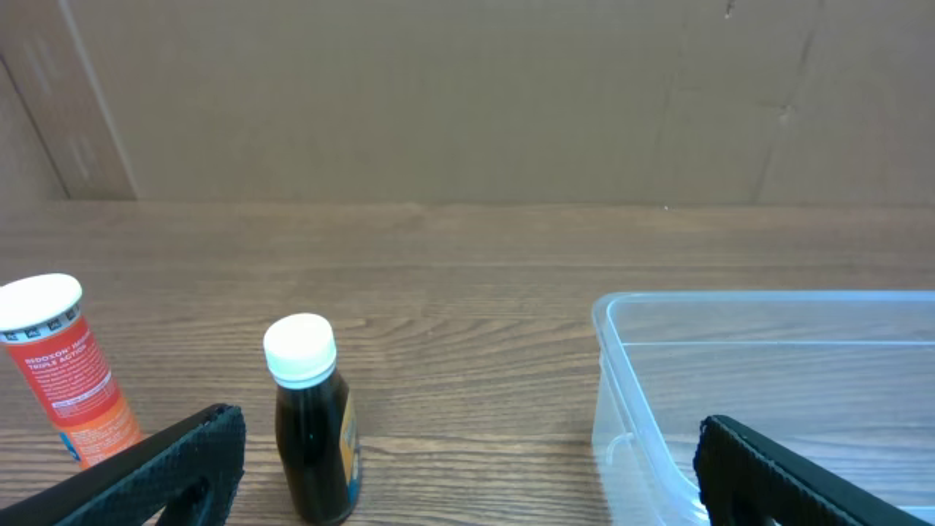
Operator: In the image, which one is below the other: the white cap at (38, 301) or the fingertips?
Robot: the fingertips
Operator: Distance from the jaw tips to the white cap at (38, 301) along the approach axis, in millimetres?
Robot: approximately 90 millimetres
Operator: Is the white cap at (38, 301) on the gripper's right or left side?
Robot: left
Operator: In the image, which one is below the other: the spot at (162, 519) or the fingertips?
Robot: the spot at (162, 519)
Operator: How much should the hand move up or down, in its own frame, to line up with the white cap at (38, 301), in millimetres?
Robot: 23 millimetres down
